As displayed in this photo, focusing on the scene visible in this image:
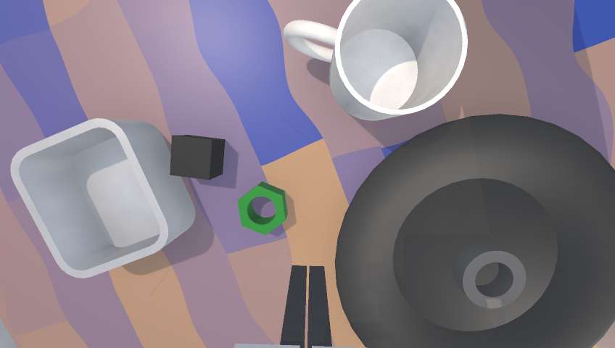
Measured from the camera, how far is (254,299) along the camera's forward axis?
271 millimetres

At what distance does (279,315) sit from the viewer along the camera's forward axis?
272mm

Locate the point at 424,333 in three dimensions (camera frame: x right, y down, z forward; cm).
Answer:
(11.1, 15.2, 26.2)

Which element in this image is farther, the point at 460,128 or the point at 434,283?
the point at 434,283

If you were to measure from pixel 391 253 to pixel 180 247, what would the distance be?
19.9 centimetres

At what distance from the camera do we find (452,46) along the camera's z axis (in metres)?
0.17

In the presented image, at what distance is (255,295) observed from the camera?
27.0 centimetres

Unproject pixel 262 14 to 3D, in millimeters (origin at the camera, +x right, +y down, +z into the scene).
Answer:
(-38, -134, 233)

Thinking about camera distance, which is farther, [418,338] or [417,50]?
[418,338]

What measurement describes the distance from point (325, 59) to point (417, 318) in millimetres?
249

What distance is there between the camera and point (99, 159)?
0.25m

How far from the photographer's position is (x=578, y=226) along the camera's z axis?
24.1 centimetres

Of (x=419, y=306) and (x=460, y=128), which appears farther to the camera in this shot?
(x=419, y=306)

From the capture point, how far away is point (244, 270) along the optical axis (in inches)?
10.49

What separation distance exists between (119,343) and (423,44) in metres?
0.40

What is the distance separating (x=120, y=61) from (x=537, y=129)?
356 millimetres

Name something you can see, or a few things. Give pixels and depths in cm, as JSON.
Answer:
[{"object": "plate", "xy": [468, 202], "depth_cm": 24.6}, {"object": "nut", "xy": [257, 220], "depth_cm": 24.5}, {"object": "tray", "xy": [102, 194], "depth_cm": 25.7}, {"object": "mug", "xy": [388, 54], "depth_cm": 23.1}, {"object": "cube", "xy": [196, 156], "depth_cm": 21.9}]

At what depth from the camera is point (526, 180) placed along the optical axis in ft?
0.79
